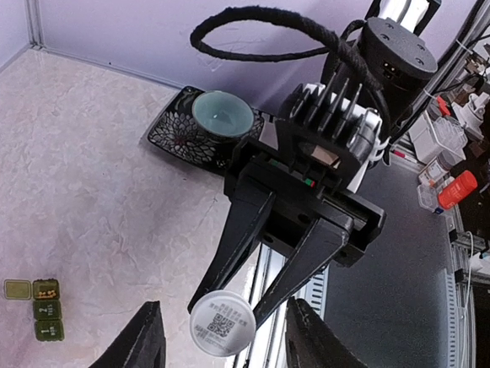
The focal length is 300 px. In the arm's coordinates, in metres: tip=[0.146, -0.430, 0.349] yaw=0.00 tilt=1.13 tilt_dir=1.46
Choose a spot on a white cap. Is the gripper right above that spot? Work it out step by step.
White cap: at (223, 321)
Spot straight below the gripper: (217, 318)
Offset right in the image ≈ 0.002 m
Offset up in the image ≈ -0.001 m
Image right, in the arm's axes = (cos(yaw), sin(yaw)) = (cos(0.00), sin(0.00)) = (1.000, 0.000)
Image up, in the arm's axes = (-sin(yaw), cos(yaw)) = (0.000, 1.000)
Move = offset right × image right + offset up × image up = 0.002 × (1.000, 0.000) + (-0.001) × (0.000, 1.000) = (0.002, -0.001) m
Goal = tip + move = (0.146, -0.430) + (0.002, -0.001) = (0.148, -0.431) m
Distance to move = √(0.002² + (-0.001)²) = 0.002 m
Lined up (within 0.02 m)? 0.002 < 0.02, so yes
